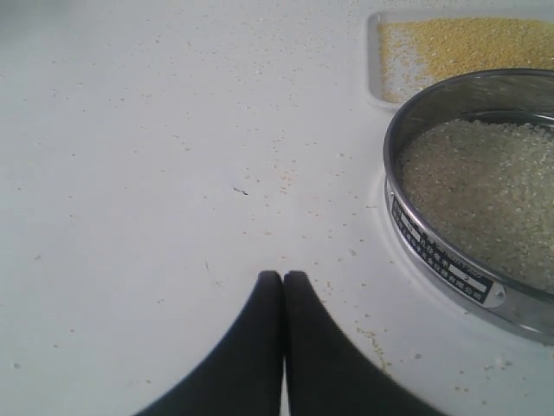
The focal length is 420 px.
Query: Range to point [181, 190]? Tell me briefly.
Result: Relative to the camera, point [181, 190] sits at a depth of 0.330 m.
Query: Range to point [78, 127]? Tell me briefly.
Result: Relative to the camera, point [78, 127] sits at a depth of 0.400 m.
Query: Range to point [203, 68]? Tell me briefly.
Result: Relative to the camera, point [203, 68] sits at a depth of 0.465 m.
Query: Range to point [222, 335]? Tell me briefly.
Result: Relative to the camera, point [222, 335] sits at a depth of 0.244 m.
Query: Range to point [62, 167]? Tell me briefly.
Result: Relative to the camera, point [62, 167] sits at a depth of 0.359 m.
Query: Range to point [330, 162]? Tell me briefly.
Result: Relative to the camera, point [330, 162] sits at a depth of 0.343 m.
